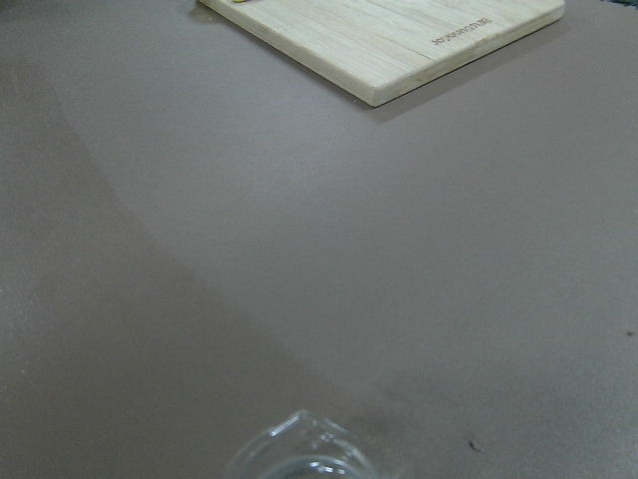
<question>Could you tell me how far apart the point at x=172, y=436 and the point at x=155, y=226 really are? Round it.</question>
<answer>5 inches</answer>
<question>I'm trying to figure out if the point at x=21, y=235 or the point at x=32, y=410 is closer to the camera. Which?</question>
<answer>The point at x=32, y=410</answer>
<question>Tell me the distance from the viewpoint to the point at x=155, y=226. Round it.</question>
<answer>11 inches</answer>
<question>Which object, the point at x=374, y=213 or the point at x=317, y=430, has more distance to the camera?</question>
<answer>The point at x=374, y=213</answer>
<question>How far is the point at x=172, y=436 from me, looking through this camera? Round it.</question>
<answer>8 inches</answer>
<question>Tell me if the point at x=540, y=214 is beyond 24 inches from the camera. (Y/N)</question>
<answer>N</answer>
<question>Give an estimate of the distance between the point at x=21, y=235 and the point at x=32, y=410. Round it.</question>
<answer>5 inches</answer>
